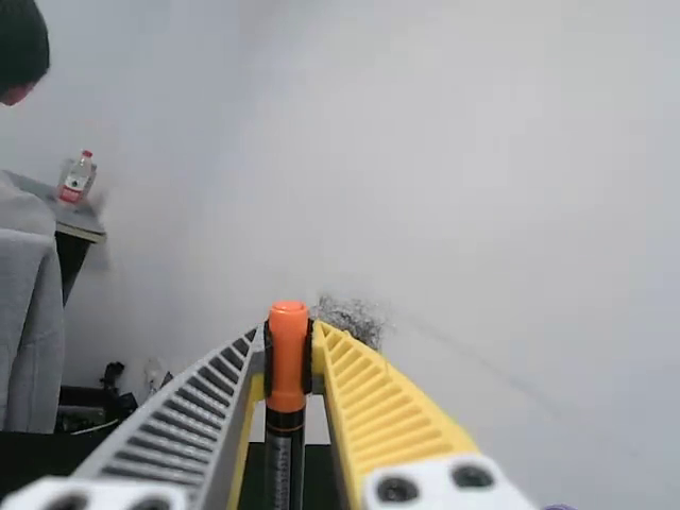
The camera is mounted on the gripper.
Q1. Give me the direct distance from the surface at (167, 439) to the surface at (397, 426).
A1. Around 1.7in, point to point.

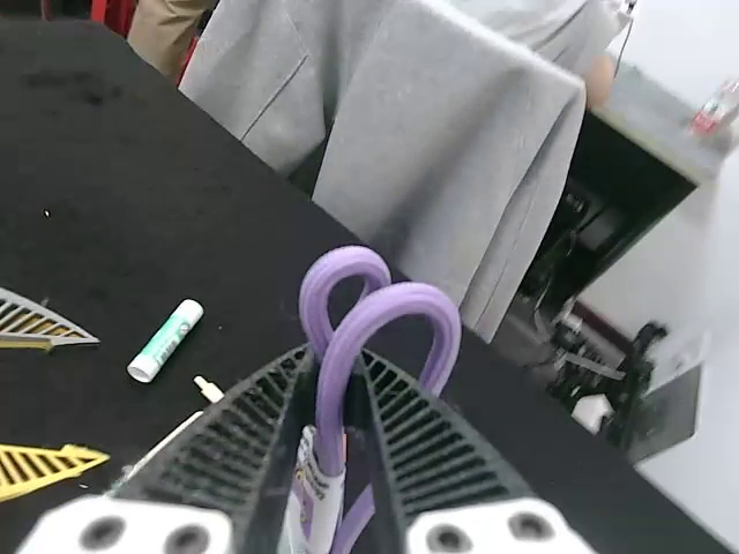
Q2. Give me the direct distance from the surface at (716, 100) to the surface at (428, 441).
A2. Around 75.4in, point to point.

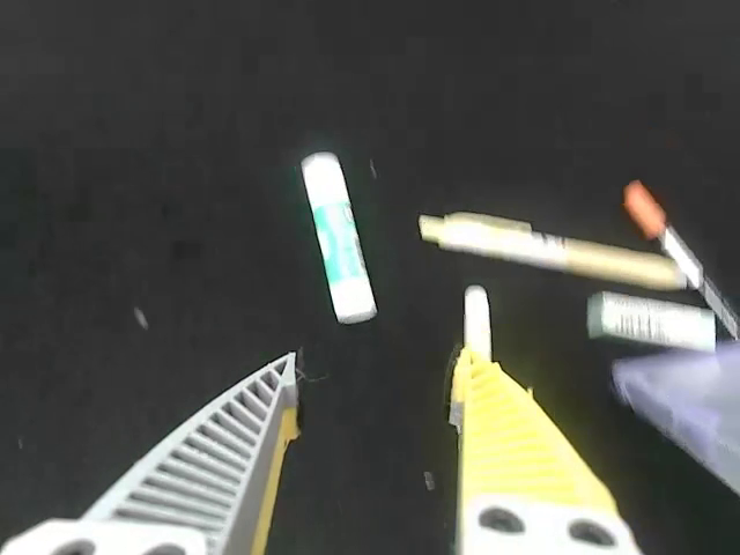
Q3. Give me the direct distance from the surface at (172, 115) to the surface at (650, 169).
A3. Around 10.4in, point to point.

